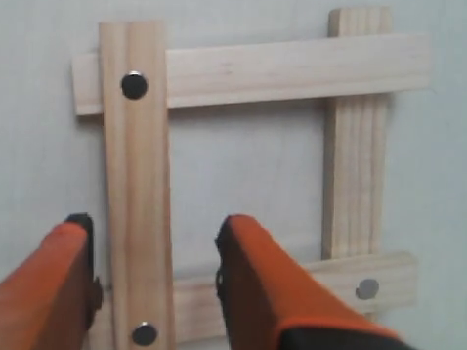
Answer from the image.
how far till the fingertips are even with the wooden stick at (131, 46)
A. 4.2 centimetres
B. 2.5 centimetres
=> B.
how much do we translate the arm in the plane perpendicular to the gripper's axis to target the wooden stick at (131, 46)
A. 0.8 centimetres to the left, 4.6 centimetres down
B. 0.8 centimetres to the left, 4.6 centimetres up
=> B.
